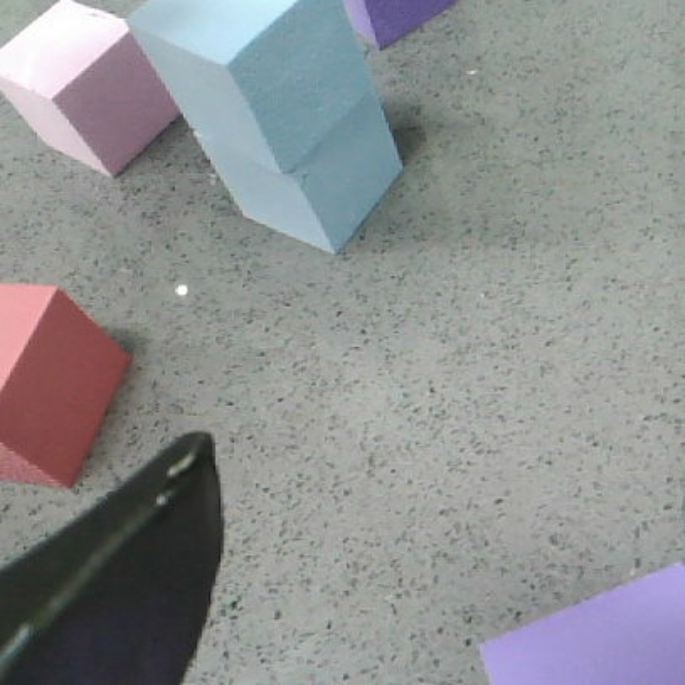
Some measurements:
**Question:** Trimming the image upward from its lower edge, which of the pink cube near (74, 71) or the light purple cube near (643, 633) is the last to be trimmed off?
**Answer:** the pink cube

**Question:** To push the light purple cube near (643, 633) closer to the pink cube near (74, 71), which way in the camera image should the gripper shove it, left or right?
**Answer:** left

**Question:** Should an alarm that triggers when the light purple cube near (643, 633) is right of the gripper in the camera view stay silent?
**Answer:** no

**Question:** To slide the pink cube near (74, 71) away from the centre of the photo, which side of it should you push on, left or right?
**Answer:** right

